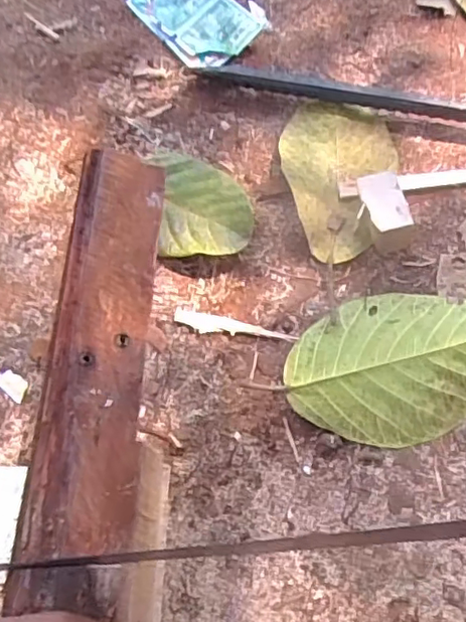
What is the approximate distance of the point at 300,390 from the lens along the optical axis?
0.467m

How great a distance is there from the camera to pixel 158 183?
16.53 inches

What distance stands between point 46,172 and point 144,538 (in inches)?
14.20

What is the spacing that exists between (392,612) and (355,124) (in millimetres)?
416

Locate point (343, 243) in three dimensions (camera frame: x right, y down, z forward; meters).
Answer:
(0.098, -0.060, 0.522)

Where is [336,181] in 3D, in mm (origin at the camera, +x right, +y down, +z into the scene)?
(96, -118, 545)

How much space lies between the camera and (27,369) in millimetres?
517

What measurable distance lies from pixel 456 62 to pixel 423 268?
0.771ft

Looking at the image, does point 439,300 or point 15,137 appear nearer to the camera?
point 439,300

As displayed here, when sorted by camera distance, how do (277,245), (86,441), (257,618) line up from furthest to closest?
(277,245) → (257,618) → (86,441)

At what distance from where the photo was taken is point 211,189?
54.8cm

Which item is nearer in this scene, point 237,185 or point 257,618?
point 257,618

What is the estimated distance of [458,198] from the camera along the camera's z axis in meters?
0.530

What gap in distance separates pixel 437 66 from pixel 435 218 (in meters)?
0.178

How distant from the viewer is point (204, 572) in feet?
1.451

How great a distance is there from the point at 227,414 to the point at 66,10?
1.557ft

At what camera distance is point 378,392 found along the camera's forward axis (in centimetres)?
46.2

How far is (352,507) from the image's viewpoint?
44.4cm

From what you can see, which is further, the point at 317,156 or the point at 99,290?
the point at 317,156

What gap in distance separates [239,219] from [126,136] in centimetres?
16.5

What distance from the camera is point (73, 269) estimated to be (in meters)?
0.384

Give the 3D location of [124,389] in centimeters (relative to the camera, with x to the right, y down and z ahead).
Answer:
(-6.1, 4.5, 36.3)

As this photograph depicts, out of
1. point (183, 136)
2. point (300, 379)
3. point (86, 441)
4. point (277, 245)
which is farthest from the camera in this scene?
point (183, 136)
